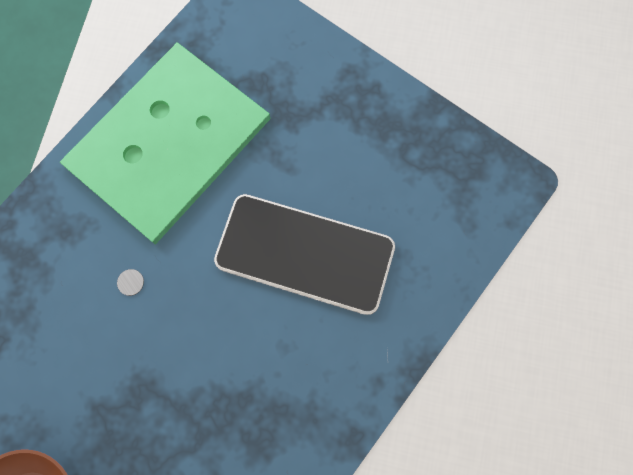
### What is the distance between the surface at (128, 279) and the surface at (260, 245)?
11.8 centimeters.

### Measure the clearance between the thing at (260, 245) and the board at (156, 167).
2.9 centimeters.

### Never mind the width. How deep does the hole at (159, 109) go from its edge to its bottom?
0.7 centimeters.

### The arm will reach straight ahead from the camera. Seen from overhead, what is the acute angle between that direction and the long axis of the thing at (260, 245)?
75°.

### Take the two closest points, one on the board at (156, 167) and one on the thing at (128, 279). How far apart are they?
2.7 centimeters.

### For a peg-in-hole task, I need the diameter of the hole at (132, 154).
1.8 centimeters.

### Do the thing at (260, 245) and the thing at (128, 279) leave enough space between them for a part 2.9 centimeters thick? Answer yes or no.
Yes.

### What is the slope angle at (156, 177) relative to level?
0°.

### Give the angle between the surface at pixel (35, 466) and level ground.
38°.

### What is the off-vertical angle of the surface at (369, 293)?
90°.

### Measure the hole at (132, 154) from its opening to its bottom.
0.6 centimeters.

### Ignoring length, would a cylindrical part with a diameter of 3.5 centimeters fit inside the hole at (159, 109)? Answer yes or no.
No.

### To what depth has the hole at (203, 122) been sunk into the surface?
0.5 centimeters.

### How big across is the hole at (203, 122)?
1.4 centimeters.

